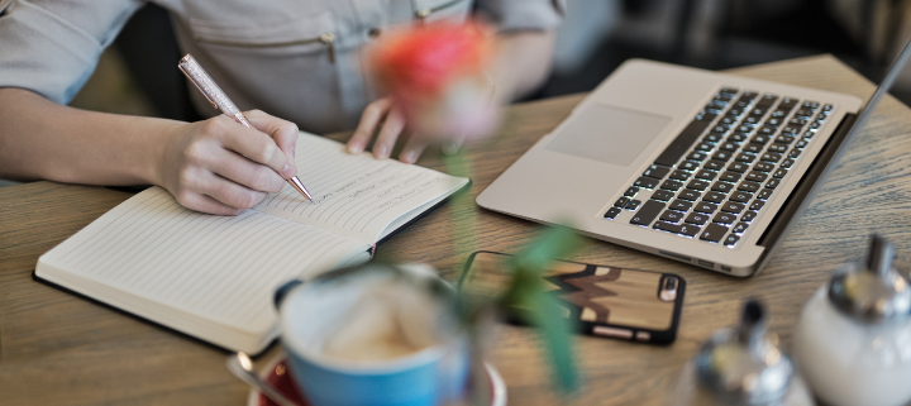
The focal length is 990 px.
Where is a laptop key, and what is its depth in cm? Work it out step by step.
Pixel: (682, 143)
Opposite edges: (658, 163), (707, 122)
Span in pixels = sqrt((707 - 658)^2 + (163 - 122)^2) = 64 px
Real span: about 5.3 cm
Depth = focal length * real span / span in pixels = 990 * 5.3 / 64 = 82.0 cm
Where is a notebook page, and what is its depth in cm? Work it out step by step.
Pixel: (199, 258)
Opposite edges: (47, 253), (363, 251)
Span in pixels = sqrt((363 - 47)^2 + (253 - 251)^2) = 316 px
Real span: about 21.7 cm
Depth = focal length * real span / span in pixels = 990 * 21.7 / 316 = 68.0 cm
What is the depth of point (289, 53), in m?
0.998
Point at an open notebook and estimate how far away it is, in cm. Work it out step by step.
Pixel: (241, 247)
Opposite edges: (39, 277), (464, 182)
Span in pixels = sqrt((464 - 39)^2 + (277 - 182)^2) = 435 px
Real span: about 30.4 cm
Depth = focal length * real span / span in pixels = 990 * 30.4 / 435 = 69.2 cm
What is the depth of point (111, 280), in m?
0.668
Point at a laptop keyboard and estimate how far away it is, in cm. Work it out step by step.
Pixel: (723, 166)
Opposite edges: (634, 224), (819, 103)
Span in pixels = sqrt((819 - 634)^2 + (224 - 103)^2) = 221 px
Real span: about 17.2 cm
Depth = focal length * real span / span in pixels = 990 * 17.2 / 221 = 77.0 cm
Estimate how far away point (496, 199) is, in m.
0.758
